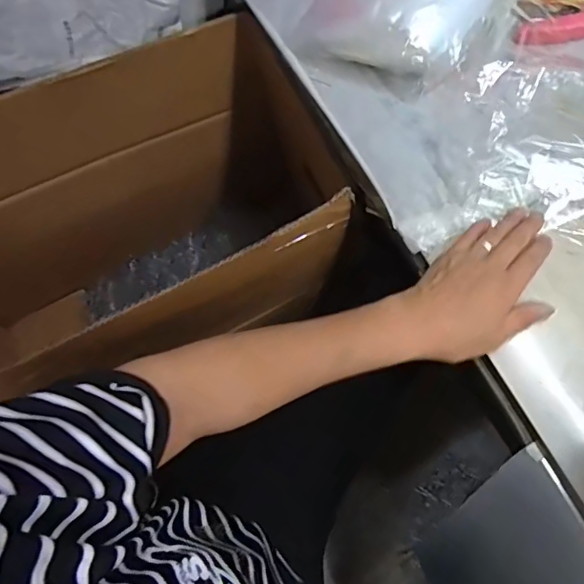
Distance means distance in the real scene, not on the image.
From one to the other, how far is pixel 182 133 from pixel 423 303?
53.6 centimetres

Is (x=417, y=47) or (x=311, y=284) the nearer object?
(x=417, y=47)

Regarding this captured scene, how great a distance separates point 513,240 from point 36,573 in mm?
377

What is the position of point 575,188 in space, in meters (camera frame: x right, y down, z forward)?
(0.264, -0.097, 0.431)

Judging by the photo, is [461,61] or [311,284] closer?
[461,61]

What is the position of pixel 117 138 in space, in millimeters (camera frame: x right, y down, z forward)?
(-247, -224, 731)

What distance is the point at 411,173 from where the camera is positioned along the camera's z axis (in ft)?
1.53

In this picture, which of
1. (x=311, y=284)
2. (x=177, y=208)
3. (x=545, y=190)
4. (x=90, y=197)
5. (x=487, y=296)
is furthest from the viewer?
(x=177, y=208)

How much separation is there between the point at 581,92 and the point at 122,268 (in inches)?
32.75

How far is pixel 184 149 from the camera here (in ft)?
2.63

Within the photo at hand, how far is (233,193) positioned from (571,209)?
0.62m

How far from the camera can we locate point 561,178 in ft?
1.43

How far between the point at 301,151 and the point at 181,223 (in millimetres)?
313

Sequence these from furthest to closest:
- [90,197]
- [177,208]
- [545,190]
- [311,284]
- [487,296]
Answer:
[177,208] > [90,197] > [311,284] > [545,190] > [487,296]

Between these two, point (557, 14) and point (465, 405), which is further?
point (465, 405)

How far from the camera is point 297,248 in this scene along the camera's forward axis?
0.53 meters

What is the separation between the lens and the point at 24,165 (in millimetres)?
696

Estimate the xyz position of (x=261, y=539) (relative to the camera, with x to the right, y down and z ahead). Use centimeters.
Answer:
(-2.2, 19.7, 43.0)

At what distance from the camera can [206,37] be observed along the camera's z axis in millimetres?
644

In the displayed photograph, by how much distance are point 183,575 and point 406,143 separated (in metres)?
0.39

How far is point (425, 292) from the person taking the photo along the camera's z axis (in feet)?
1.29

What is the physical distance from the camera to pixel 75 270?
958 mm

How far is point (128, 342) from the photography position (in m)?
0.52
